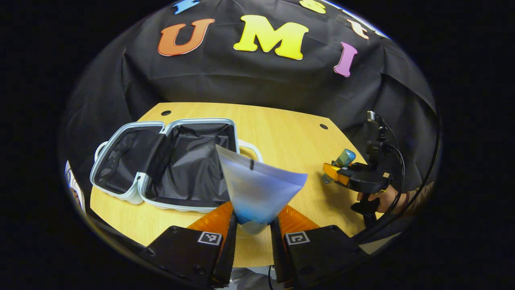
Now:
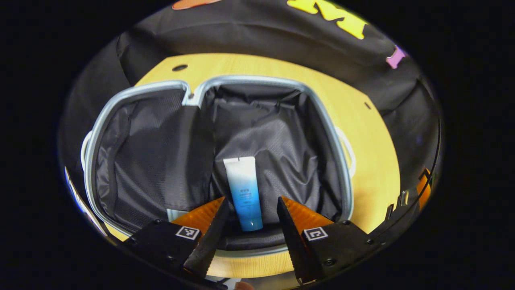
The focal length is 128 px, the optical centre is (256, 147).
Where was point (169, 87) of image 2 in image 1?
[155, 125]
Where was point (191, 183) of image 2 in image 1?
[151, 166]
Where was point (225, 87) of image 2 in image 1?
[184, 126]
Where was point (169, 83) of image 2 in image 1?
[155, 122]
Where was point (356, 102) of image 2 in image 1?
[306, 125]
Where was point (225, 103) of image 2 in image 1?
[184, 136]
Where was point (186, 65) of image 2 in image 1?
[170, 111]
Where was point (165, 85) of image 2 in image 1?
[153, 123]
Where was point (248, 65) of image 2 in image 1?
[210, 111]
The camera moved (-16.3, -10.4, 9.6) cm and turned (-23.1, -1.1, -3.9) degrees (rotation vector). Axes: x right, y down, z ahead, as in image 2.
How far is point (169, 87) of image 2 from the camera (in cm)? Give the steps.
In image 1: (155, 125)
Lens distortion: too large to triangulate
Depth by eye ≈ 18.2 cm
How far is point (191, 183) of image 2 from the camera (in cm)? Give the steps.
In image 1: (151, 166)
Lens distortion: too large to triangulate
Depth by eye ≈ 12.8 cm
